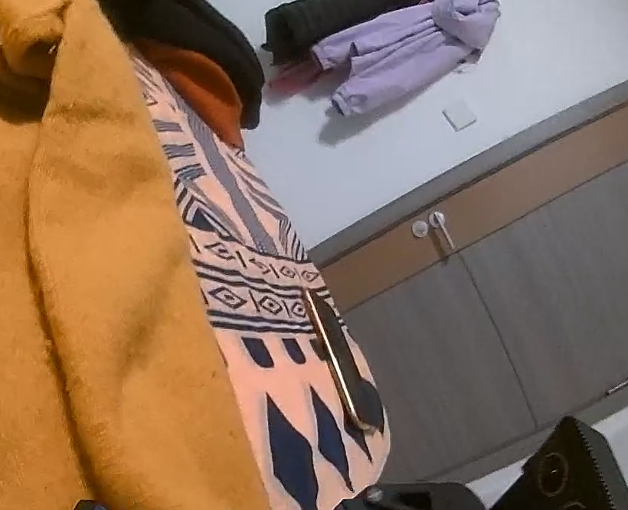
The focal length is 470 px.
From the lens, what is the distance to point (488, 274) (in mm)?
1513

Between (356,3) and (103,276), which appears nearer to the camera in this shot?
(103,276)

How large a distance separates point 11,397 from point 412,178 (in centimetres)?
156.6

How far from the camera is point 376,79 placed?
148.6 cm

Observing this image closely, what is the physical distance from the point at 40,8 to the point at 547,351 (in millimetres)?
1627

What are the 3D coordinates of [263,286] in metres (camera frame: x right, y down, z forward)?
(-0.041, 0.026, 0.385)

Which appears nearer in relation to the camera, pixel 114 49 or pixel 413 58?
pixel 114 49

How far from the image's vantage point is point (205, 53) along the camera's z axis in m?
0.519

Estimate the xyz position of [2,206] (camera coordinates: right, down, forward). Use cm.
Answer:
(-10.0, -2.2, 13.4)

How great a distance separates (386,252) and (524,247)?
474 mm

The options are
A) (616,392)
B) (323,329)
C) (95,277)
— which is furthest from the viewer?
(616,392)

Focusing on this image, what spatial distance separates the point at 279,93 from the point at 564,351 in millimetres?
1326

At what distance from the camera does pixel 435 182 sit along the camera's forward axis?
1559mm

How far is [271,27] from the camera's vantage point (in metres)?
1.555

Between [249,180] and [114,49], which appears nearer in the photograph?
[114,49]

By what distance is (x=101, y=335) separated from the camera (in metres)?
0.131

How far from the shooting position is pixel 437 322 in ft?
5.089

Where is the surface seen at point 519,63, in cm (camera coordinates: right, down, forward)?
(74.1, -71.7, 148.6)

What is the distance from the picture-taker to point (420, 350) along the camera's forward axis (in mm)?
1561

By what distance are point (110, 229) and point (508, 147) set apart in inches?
61.75

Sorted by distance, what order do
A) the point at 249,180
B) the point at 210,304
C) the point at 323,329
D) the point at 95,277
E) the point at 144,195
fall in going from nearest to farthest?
the point at 95,277 → the point at 144,195 → the point at 210,304 → the point at 323,329 → the point at 249,180

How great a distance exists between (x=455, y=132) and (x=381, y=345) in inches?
30.79

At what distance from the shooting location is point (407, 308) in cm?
157.7
